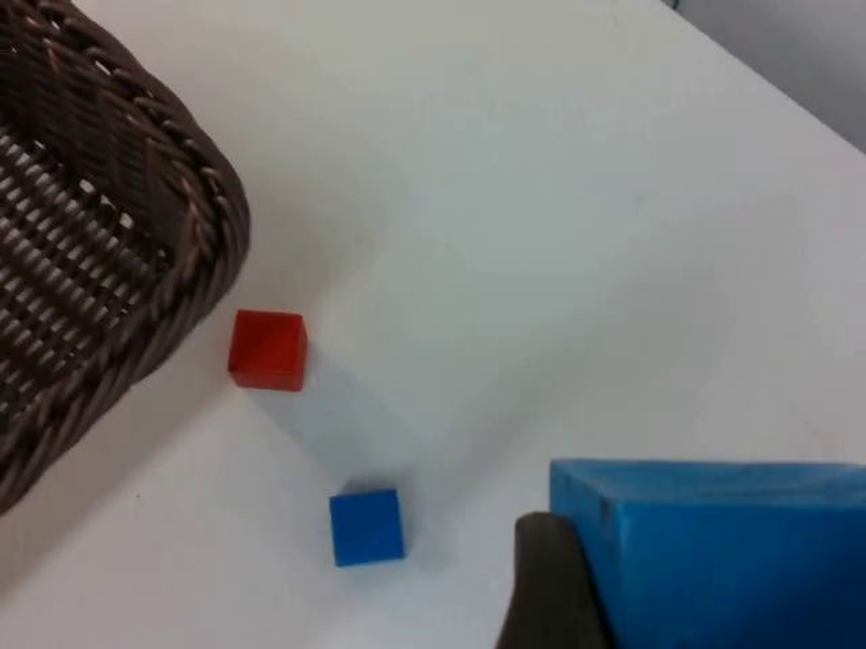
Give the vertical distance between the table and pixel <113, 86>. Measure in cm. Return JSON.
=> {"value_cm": 11.6}
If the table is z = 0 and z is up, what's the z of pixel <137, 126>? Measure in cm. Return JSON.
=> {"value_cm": 10.9}
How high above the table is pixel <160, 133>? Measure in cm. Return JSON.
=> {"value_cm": 11.5}
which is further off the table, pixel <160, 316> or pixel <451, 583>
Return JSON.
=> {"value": "pixel <160, 316>"}
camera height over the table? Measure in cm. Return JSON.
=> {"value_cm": 37.3}
